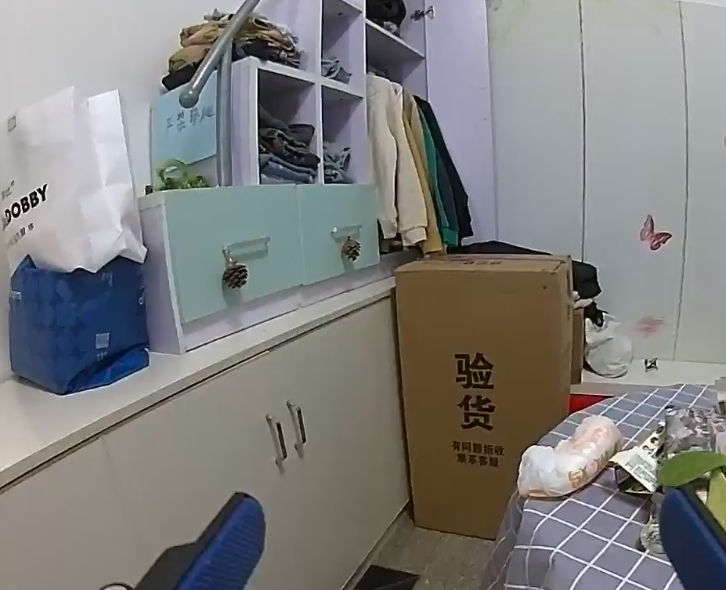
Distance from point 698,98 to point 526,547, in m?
1.758m
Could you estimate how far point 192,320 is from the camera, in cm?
85.6cm
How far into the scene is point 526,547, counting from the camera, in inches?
14.4in
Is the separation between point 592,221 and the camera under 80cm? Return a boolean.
false
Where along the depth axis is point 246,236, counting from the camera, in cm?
96.7cm
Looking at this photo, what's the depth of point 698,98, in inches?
53.7in
